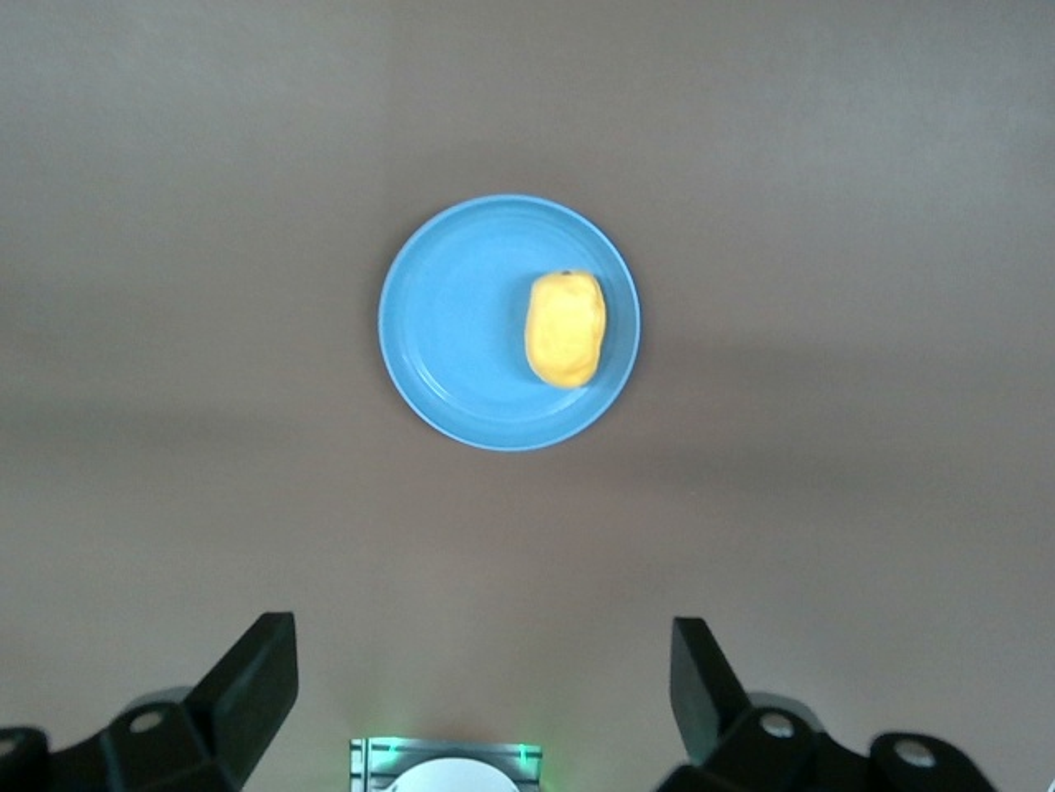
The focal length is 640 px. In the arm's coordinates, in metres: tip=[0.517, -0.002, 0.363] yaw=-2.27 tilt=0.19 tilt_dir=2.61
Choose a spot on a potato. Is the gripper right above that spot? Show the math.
Potato: pixel (564, 329)
Spot straight below the gripper: (498, 338)
Error right in the image ≈ 0.048 m
Error up in the image ≈ 0.016 m
Image right, in the arm's axes = (cos(yaw), sin(yaw)) = (cos(-2.27), sin(-2.27)) = (-0.644, -0.765)
Image up, in the arm's axes = (-sin(yaw), cos(yaw)) = (0.765, -0.644)
Move = error right * image right + error up * image up = 0.048 * (-0.644, -0.765) + 0.016 * (0.765, -0.644) = (-0.019, -0.047) m
New position = tip + move = (0.517, -0.002) + (-0.019, -0.047) = (0.498, -0.049) m
Distance to move = sqrt((-0.019)^2 + (-0.047)^2) = 0.051 m
Lined up (within 0.02 m)? 0.051 >= 0.02, so no
